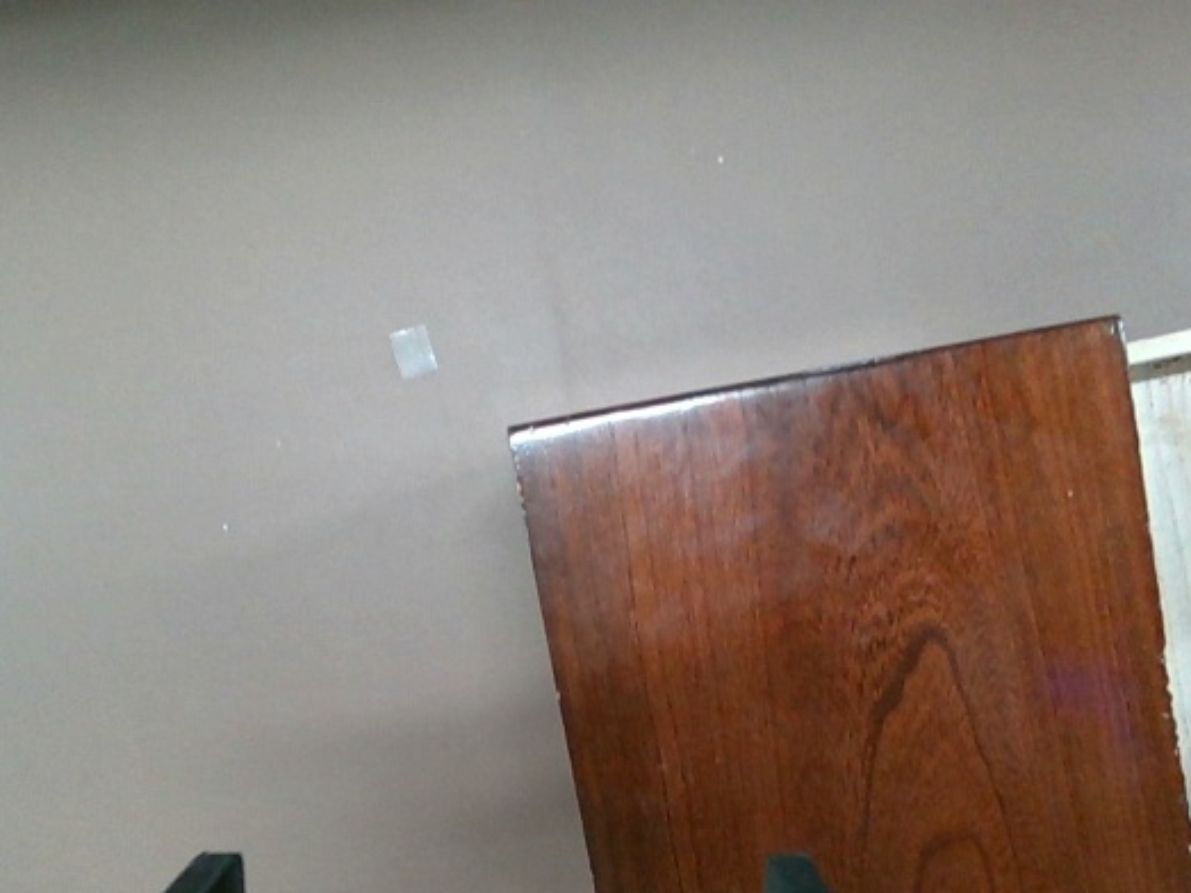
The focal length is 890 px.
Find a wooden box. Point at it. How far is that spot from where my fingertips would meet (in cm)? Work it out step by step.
Where the fingertips would meet: at (500, 890), depth ~ 16.4 cm
Wooden box: at (868, 684), depth ~ 36.8 cm
Ahead = object depth - fingertip depth = 36.8 - 16.4 = 20.4 cm
Right of the fingertips ~ 14.1 cm
Down from the fingertips ~ -0.9 cm
Distance = sqrt(ahead**2 + right**2 + down**2) = sqrt(20.4**2 + 14.1**2 + (-0.9)**2) = 24.8 cm
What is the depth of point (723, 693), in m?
0.368
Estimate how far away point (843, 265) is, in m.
0.560
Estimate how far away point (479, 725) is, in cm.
58.1
